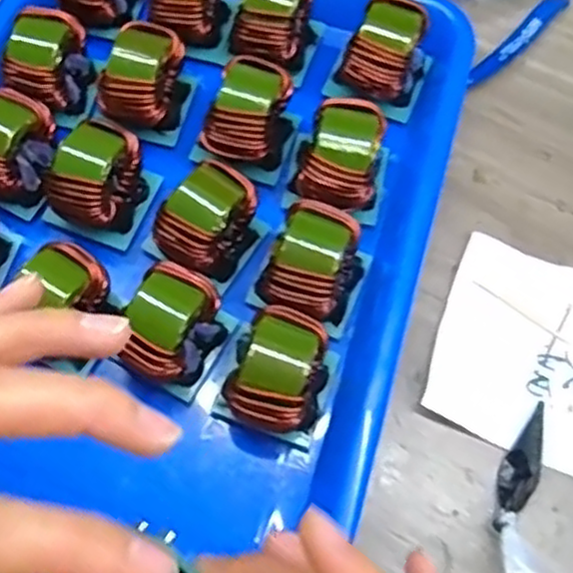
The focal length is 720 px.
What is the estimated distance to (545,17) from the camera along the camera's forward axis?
1.379ft

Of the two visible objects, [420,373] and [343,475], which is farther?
[420,373]

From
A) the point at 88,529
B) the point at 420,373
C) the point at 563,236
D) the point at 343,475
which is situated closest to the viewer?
the point at 88,529

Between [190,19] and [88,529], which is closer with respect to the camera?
[88,529]

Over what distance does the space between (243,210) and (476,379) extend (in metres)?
0.13

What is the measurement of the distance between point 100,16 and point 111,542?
310mm

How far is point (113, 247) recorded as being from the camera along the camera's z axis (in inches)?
13.58

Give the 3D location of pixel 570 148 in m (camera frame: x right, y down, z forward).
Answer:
(0.148, -0.074, 0.398)

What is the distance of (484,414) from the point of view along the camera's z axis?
334 millimetres

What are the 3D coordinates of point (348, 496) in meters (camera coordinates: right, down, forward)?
(0.023, 0.082, 0.291)

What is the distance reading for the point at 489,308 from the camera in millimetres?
354

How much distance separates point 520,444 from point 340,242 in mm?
118

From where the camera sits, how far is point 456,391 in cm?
33.4

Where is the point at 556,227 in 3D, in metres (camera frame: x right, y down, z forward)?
(0.132, -0.030, 0.375)

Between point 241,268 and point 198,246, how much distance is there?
39 mm

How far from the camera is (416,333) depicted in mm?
350

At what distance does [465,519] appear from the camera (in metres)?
0.32

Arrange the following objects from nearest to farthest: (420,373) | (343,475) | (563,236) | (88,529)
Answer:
(88,529), (343,475), (420,373), (563,236)

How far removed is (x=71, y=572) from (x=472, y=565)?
0.705ft

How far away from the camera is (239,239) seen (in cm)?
33.9

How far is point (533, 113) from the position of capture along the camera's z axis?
1.328 ft

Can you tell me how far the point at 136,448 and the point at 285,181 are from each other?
0.734 feet

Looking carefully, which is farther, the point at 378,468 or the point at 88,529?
the point at 378,468
